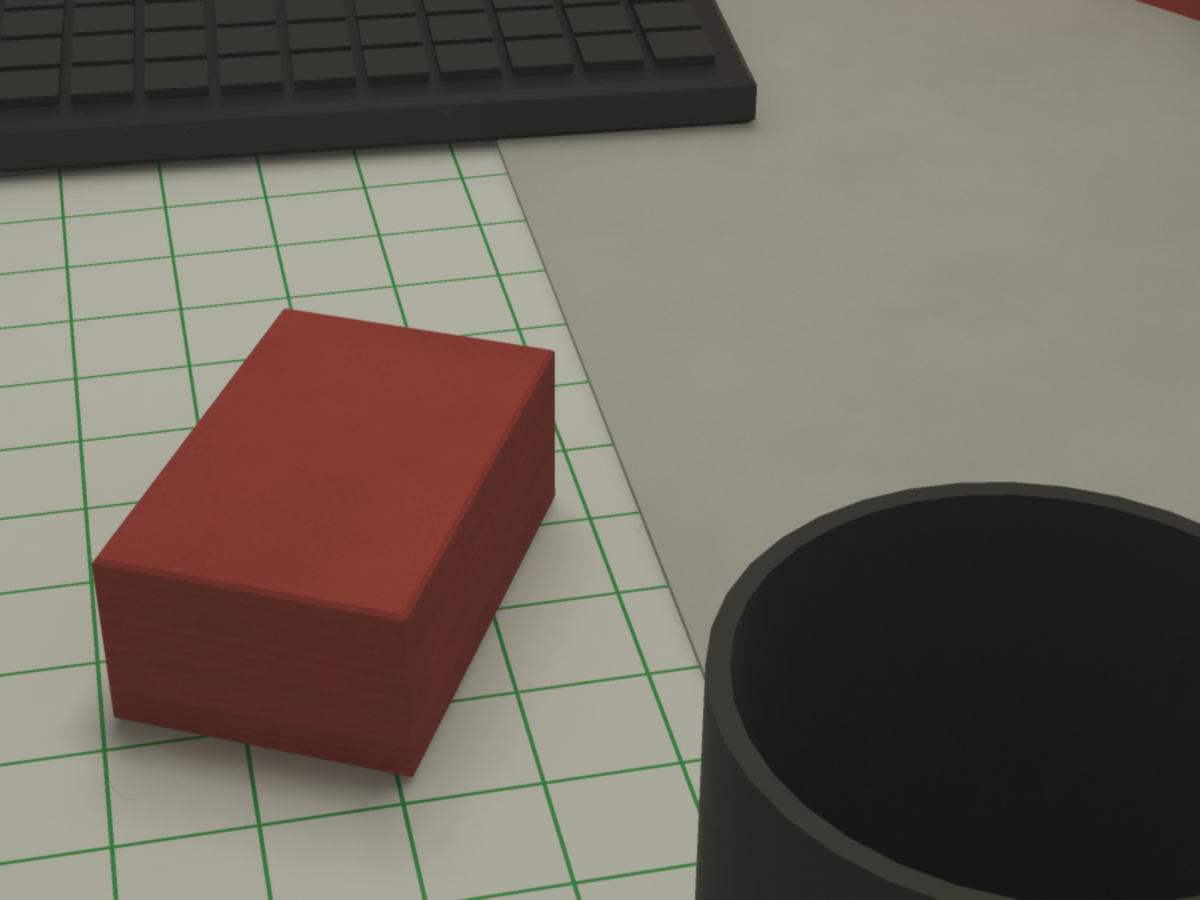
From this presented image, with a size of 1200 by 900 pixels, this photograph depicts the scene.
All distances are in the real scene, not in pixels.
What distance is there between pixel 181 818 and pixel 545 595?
0.089 m

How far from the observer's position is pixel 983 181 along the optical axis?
1.959ft

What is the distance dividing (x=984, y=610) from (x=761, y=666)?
0.038m

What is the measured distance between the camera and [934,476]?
1.605 feet

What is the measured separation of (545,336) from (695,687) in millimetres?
127

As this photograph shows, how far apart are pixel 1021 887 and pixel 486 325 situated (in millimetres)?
225

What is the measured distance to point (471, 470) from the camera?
0.429 meters

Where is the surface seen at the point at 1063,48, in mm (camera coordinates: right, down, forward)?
(132, -114, 663)

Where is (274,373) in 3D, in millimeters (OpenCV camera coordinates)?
(-63, -15, 455)

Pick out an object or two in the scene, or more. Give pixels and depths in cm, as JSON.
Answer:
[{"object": "box", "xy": [331, 540], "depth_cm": 41.1}]

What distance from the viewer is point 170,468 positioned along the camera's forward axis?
428 millimetres

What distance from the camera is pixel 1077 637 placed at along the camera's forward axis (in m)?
0.330

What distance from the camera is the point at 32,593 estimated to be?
45.7 cm

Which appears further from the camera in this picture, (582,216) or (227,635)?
(582,216)

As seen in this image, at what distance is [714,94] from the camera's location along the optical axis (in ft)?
2.016

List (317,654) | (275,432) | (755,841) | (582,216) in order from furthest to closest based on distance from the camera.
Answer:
(582,216) > (275,432) > (317,654) > (755,841)

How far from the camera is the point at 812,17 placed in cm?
67.9

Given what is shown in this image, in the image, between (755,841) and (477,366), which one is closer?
(755,841)
